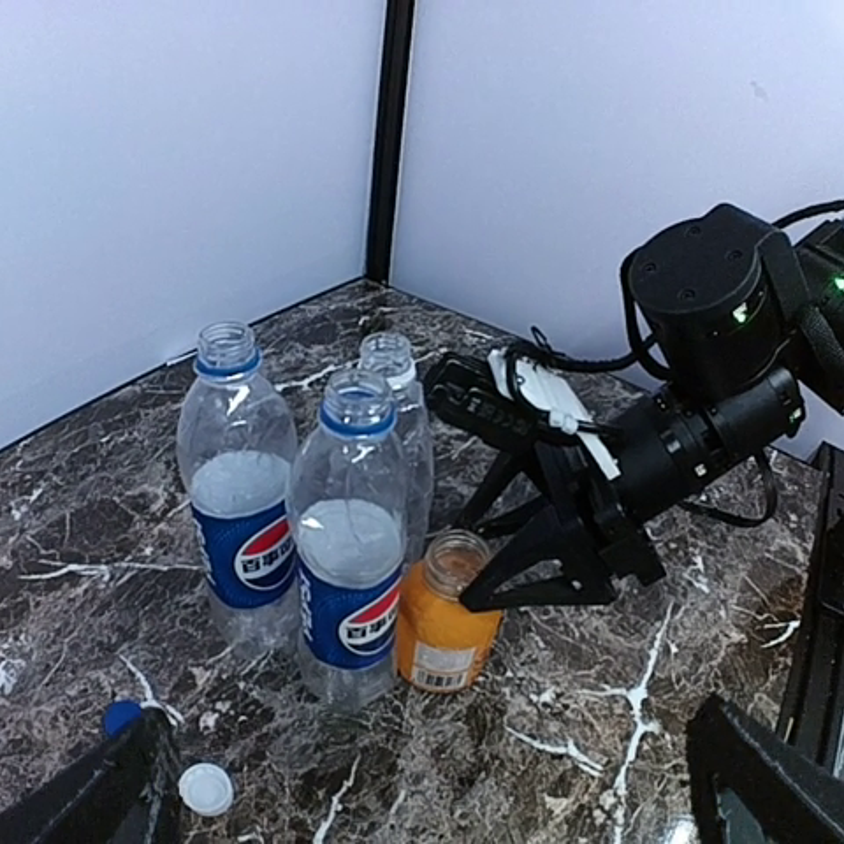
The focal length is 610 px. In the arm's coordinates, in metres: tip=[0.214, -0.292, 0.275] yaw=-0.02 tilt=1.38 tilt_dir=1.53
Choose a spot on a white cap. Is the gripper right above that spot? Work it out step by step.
White cap: at (203, 783)
Where the gripper would land: below the image
Error right in the image ≈ -0.107 m
Error up in the image ≈ 0.079 m
Image right, in the arm's axes = (cos(yaw), sin(yaw)) = (cos(-0.02), sin(-0.02)) = (1.000, -0.020)
Image up, in the arm's axes = (-sin(yaw), cos(yaw)) = (0.020, 1.000)
Move = error right × image right + error up × image up = -0.107 × (1.000, -0.020) + 0.079 × (0.020, 1.000) = (-0.105, 0.081) m
Target = tip + move = (0.214, -0.292) + (-0.105, 0.081) = (0.109, -0.211) m
Distance to move = √((-0.105)² + 0.081²) = 0.133 m
Lined up (within 0.02 m)? 0.133 ≥ 0.02, so no
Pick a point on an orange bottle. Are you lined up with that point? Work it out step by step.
Orange bottle: at (445, 640)
Where the gripper would land: below the image
Error right in the image ≈ 0.030 m
Error up in the image ≈ 0.158 m
Image right, in the arm's axes = (cos(yaw), sin(yaw)) = (cos(-0.02), sin(-0.02)) = (1.000, -0.020)
Image up, in the arm's axes = (-sin(yaw), cos(yaw)) = (0.020, 1.000)
Move = error right × image right + error up × image up = 0.030 × (1.000, -0.020) + 0.158 × (0.020, 1.000) = (0.033, 0.157) m
Target = tip + move = (0.214, -0.292) + (0.033, 0.157) = (0.247, -0.135) m
Distance to move = √(0.033² + 0.157²) = 0.160 m
Lined up (within 0.02 m)? 0.160 ≥ 0.02, so no
